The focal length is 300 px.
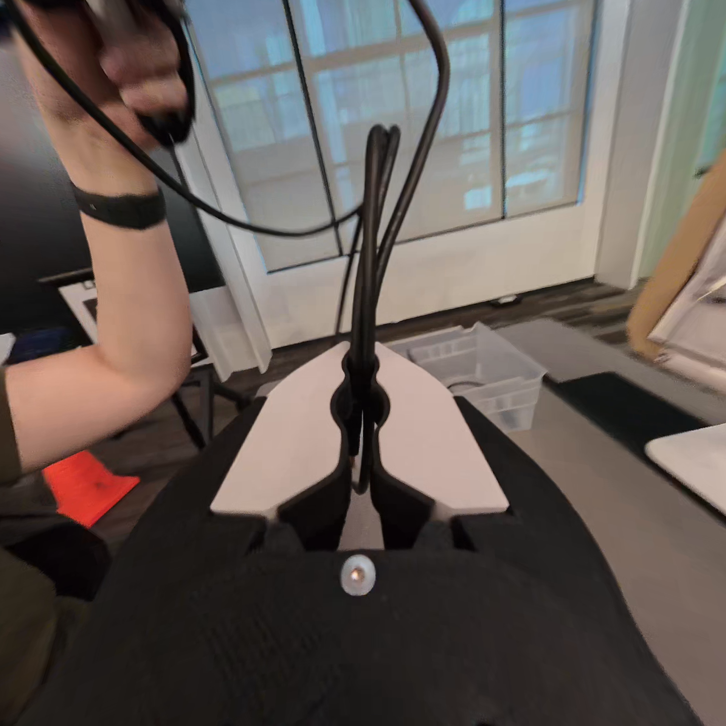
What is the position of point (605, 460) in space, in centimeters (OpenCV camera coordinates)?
(30.5, 12.2, 38.3)

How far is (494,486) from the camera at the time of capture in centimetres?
6.9

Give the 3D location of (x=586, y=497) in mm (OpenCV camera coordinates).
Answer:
(255, 154, 347)

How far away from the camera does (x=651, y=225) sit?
2.693 m

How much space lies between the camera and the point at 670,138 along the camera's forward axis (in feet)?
7.939

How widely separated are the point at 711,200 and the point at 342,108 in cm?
282.9

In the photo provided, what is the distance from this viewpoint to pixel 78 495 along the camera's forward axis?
150.4 cm

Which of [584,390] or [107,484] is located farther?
[107,484]

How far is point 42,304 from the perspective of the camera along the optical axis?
1.332 m

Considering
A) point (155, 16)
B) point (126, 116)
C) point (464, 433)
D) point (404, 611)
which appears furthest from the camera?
point (126, 116)

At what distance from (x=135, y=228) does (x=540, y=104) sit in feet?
11.281

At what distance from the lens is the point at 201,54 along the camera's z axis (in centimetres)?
218.0

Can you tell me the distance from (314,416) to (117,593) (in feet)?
0.170

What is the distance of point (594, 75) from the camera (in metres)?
2.415

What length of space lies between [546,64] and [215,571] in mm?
3664

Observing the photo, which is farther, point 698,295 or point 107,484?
point 107,484

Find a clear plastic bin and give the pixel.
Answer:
[487, 369]

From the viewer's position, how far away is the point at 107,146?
221mm
